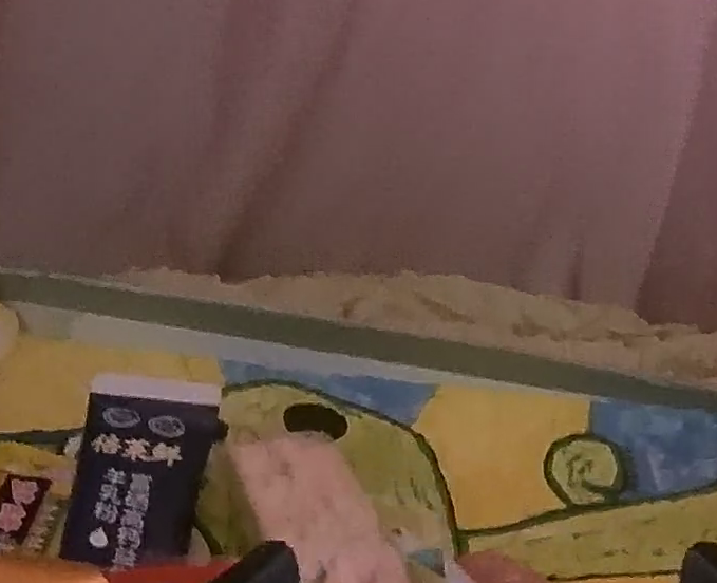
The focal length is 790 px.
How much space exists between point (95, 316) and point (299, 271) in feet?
0.46

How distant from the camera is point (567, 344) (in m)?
0.43

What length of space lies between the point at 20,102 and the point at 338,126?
0.17m

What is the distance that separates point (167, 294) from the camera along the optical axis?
32.5 cm

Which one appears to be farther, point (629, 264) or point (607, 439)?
point (629, 264)

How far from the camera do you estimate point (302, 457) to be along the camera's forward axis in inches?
9.14

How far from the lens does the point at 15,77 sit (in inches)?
14.59

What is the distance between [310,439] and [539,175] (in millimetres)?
235

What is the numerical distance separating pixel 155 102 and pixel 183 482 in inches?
9.15

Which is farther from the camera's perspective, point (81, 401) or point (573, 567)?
point (81, 401)

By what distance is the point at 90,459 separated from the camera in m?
0.22

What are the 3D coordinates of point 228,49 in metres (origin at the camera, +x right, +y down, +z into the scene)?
(-0.068, -0.122, 0.382)

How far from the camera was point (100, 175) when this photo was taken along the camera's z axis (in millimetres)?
400

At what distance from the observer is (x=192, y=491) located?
220mm

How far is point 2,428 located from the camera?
0.873 ft

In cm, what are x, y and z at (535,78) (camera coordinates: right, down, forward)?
(8.8, -11.1, 38.7)

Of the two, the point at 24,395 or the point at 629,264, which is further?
the point at 629,264

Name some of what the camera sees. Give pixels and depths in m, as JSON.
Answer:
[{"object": "tray", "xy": [380, 349], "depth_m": 0.329}, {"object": "dark milk powder box", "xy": [137, 478], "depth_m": 0.218}]
